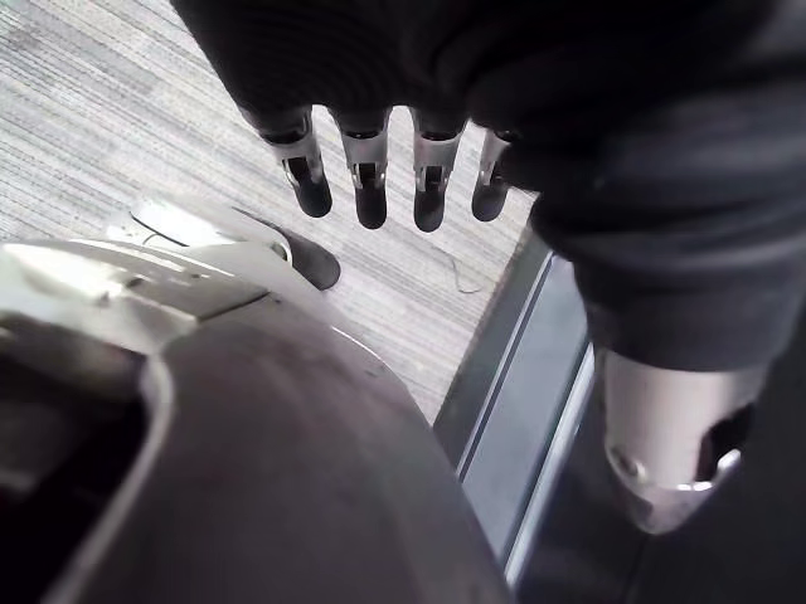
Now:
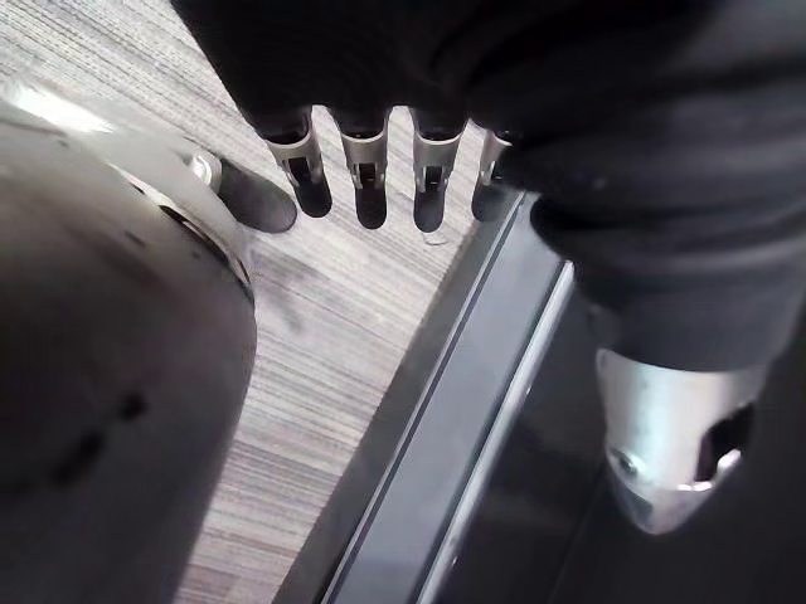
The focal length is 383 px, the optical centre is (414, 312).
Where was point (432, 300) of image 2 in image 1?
[468, 346]
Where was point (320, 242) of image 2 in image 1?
[361, 296]
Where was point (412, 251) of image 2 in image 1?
[447, 299]
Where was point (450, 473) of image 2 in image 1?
[497, 526]
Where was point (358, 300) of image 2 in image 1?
[397, 349]
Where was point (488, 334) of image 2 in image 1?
[529, 382]
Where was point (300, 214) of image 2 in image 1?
[342, 271]
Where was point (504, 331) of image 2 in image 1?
[545, 379]
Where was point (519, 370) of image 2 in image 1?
[562, 418]
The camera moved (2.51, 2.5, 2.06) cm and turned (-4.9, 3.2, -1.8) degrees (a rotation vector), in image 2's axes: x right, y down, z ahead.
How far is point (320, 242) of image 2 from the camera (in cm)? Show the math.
In image 1: (361, 296)
Lens distortion: small
Without the rotation = (361, 296) rotated by (4.9, -3.2, 1.8) degrees = (340, 261)
Parallax in x = 340 - 320 = 20 px
Pixels from centre = 340 - 414 = -74 px
Depth = (focal length * move right - pixels from centre * move ahead) / parallax = (383 * 2.51 - (-74) * 2.06) / 20 = (961.33 - (-152.44)) / 20 = 1113.77 / 20 = 55.7 cm
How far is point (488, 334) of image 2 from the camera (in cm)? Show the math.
In image 1: (529, 382)
Lens distortion: small
Without the rotation = (529, 382) rotated by (4.9, -3.2, 1.8) degrees = (503, 351)
Parallax in y = 351 - 334 = 17 px
Pixels from centre = 351 - 312 = 39 px
Depth = (focal length * move down - pixels from centre * move ahead) / parallax = (383 * 2.5 - 39 * 2.06) / 17 = (957.5 - 80.34) / 17 = 877.16 / 17 = 51.6 cm
